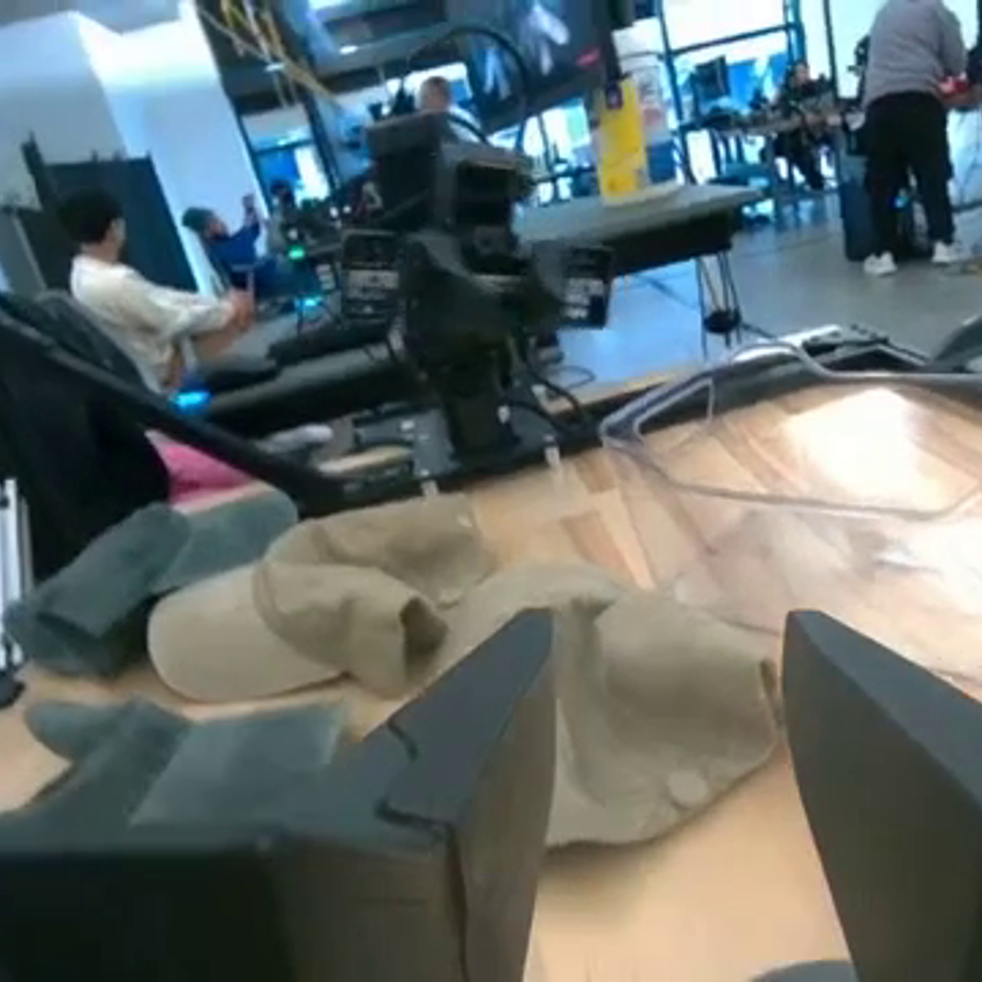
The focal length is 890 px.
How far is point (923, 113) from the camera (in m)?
3.850
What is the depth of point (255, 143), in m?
4.179
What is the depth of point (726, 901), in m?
0.304
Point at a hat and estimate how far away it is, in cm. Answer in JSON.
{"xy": [320, 615], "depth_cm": 47.8}
